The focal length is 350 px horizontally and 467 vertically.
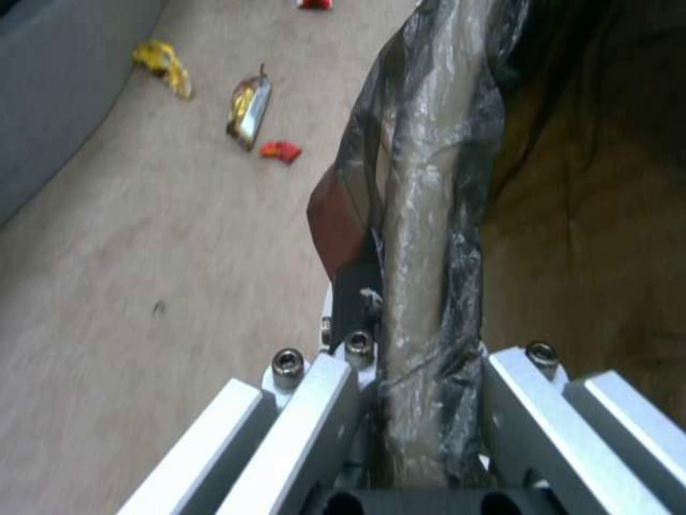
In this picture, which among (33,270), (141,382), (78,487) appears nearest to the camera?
(78,487)

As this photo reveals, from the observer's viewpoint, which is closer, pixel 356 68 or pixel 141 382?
pixel 141 382

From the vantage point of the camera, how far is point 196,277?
52.2 centimetres

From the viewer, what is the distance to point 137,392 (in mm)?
436

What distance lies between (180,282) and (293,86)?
0.442 m

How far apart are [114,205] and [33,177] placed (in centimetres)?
13.6

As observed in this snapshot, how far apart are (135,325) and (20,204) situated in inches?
11.53

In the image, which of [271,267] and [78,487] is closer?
[78,487]

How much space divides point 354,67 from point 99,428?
28.88 inches

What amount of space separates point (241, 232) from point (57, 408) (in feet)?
0.958

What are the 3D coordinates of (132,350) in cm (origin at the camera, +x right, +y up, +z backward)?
(-28.0, -9.0, -46.2)

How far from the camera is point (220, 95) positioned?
75.7cm

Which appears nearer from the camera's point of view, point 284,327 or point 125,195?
point 284,327

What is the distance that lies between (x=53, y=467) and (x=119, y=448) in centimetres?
6.8

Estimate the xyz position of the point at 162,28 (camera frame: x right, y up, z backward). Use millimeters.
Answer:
(-467, 456, -895)

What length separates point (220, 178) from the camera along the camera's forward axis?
0.629m

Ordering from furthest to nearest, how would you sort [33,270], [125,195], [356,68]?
1. [356,68]
2. [125,195]
3. [33,270]

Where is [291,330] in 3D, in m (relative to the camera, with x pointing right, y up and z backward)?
(-0.070, -0.073, -0.490)

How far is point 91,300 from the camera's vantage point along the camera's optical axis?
1.617 ft

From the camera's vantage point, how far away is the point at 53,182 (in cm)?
60.1

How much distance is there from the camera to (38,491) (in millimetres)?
378

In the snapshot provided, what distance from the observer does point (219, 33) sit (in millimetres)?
898

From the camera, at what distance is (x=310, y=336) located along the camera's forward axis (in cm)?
48.6
